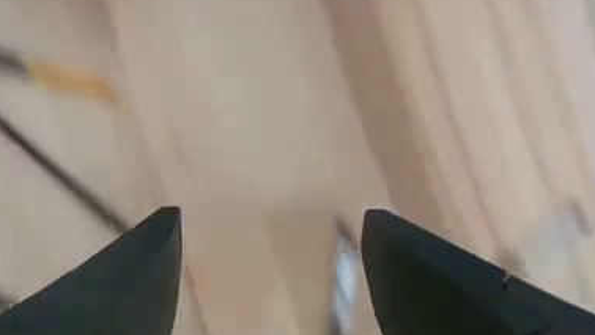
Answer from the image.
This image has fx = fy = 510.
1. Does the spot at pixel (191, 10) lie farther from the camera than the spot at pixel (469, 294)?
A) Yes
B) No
A
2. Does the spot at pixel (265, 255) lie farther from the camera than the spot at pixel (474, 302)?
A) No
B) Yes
B
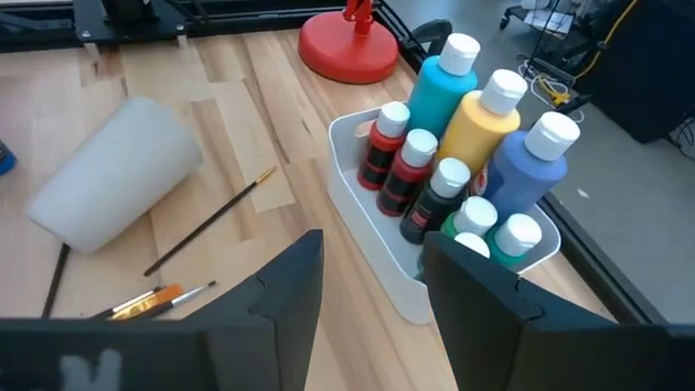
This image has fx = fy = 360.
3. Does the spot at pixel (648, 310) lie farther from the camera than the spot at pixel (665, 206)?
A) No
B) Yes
A
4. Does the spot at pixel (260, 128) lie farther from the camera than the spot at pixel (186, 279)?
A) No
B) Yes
B
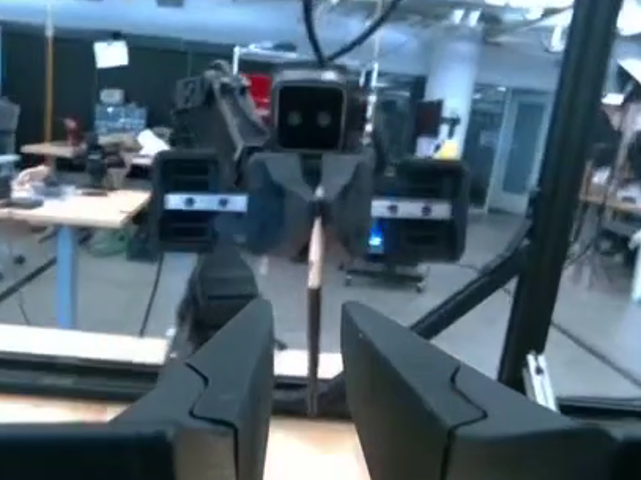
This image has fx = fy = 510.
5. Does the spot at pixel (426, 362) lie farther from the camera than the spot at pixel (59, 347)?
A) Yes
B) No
B
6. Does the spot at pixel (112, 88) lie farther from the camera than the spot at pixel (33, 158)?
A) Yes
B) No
A
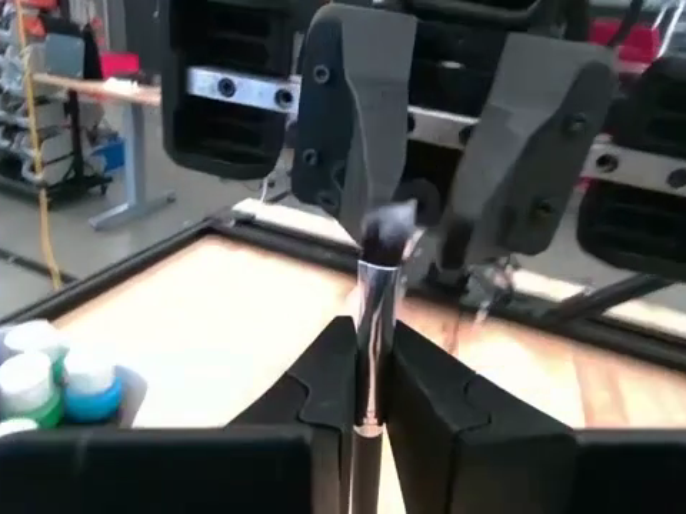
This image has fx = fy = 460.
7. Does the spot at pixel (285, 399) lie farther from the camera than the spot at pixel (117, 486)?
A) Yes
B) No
A
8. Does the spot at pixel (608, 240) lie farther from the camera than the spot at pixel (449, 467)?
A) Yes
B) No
A
